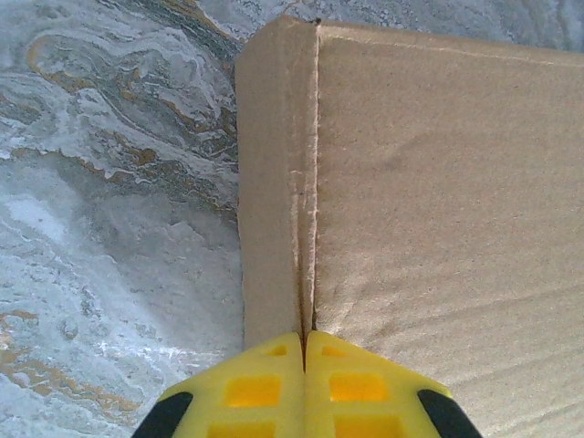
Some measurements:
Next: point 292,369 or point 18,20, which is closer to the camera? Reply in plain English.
Looking at point 292,369 and point 18,20, the camera sits closer to point 292,369.
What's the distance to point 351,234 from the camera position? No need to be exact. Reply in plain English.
The camera sees point 351,234 at a depth of 11 cm.
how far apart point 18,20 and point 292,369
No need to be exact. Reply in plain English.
A straight line from point 18,20 to point 292,369 would be 11 cm long.
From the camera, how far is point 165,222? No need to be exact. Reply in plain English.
Relative to the camera, point 165,222 sits at a depth of 12 cm.
